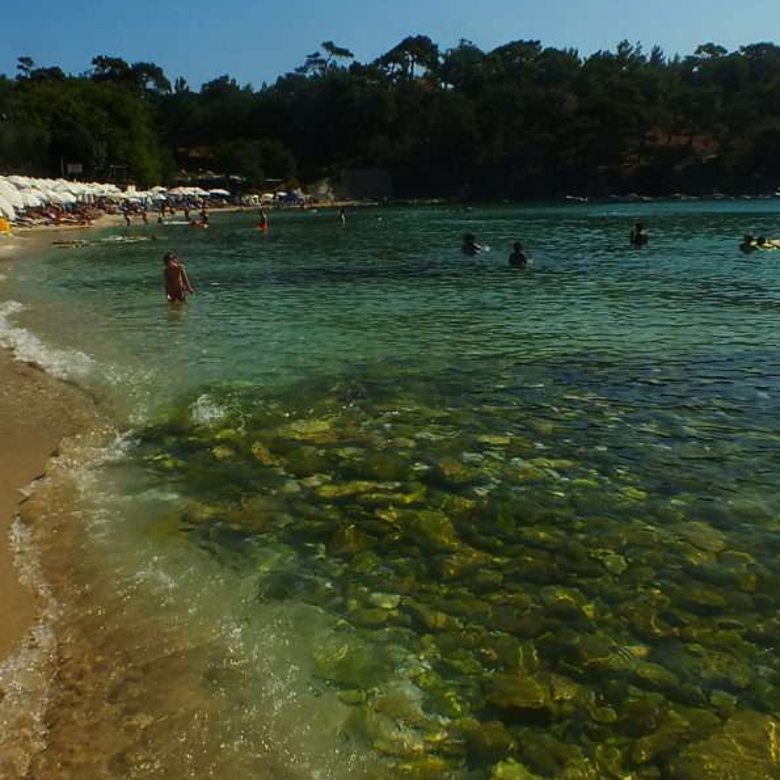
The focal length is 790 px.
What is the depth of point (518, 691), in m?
3.770
